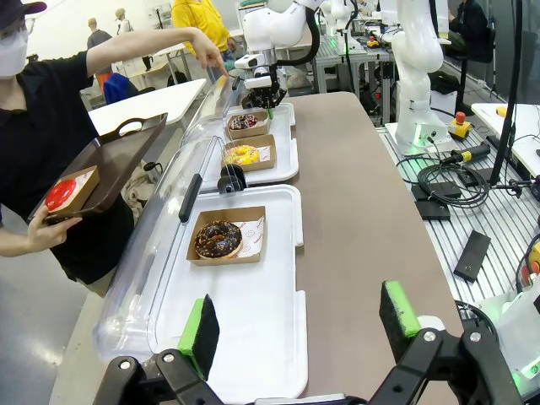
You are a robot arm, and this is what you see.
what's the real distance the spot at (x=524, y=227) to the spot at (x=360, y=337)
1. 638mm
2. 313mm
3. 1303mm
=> 1. 638mm
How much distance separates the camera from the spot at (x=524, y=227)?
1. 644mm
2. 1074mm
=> 1. 644mm
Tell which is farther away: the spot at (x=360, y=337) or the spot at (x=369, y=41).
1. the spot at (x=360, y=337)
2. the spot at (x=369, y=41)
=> 2. the spot at (x=369, y=41)
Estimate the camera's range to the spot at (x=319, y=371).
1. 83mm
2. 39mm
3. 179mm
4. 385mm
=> 4. 385mm
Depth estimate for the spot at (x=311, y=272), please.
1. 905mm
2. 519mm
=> 2. 519mm
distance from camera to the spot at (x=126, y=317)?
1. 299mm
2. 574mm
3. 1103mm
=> 1. 299mm
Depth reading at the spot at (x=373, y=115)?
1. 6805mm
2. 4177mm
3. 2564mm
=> 3. 2564mm
